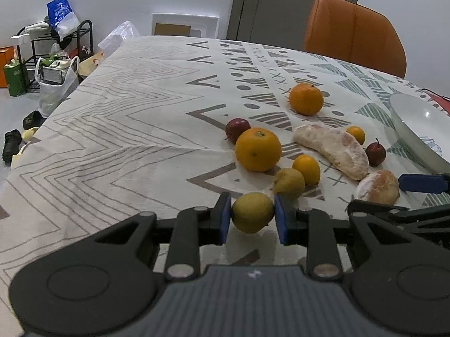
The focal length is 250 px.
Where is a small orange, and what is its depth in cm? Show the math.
Pixel: (307, 169)
Endpoints: (298, 156), (318, 182)
Size in pixels = √((318 - 298)² + (182 - 156)²) = 33 px
True size ≈ 2.9 cm
Distance = focal length · true size / size in pixels = 250 · 2.9 / 33 = 22.0 cm
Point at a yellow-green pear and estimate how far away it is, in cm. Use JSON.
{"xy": [252, 212], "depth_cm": 12.9}
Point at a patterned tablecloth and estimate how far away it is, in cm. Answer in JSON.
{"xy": [129, 123], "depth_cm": 22.2}
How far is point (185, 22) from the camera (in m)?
1.484
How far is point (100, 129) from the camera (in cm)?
20.6
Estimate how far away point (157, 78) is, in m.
0.308
